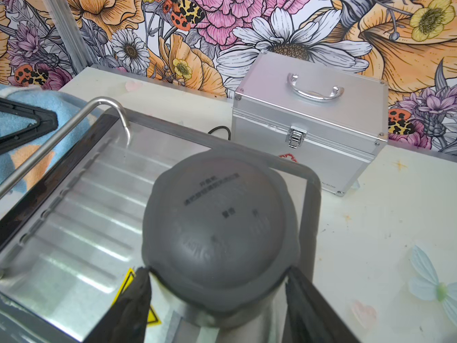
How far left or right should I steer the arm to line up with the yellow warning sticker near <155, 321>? 3cm to the left
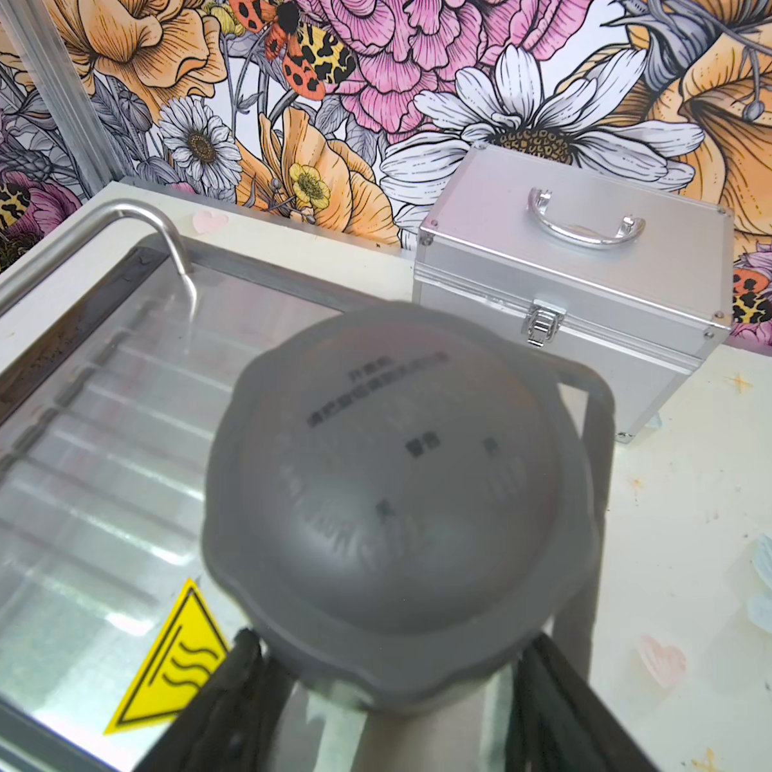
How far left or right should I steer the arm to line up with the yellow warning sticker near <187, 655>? 5cm to the left
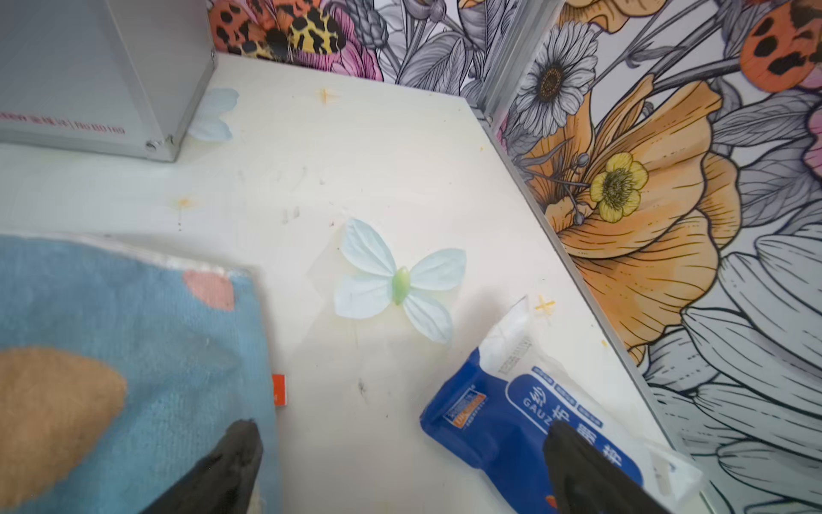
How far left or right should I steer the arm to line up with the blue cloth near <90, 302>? 15cm to the left
